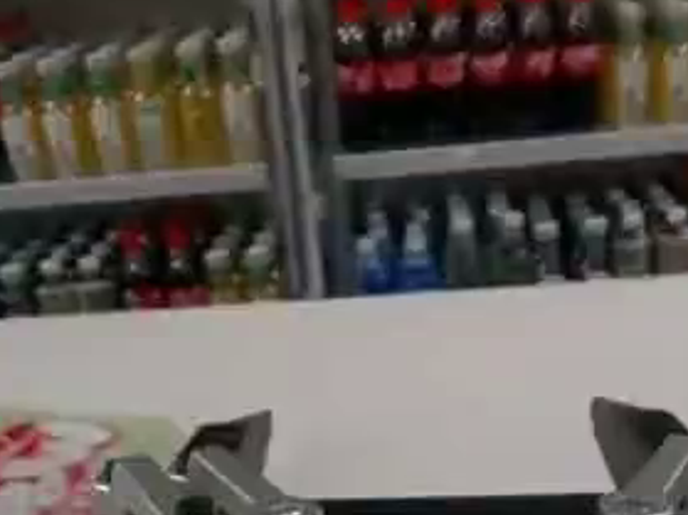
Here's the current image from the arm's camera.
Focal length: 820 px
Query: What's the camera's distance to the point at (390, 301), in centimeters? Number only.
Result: 61.9
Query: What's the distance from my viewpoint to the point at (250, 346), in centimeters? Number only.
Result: 57.8
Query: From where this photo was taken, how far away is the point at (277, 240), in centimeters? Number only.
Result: 132.9
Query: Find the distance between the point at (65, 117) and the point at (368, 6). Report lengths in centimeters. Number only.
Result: 54.5
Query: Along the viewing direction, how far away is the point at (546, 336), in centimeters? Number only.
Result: 54.0
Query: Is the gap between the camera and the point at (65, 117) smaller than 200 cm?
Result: yes
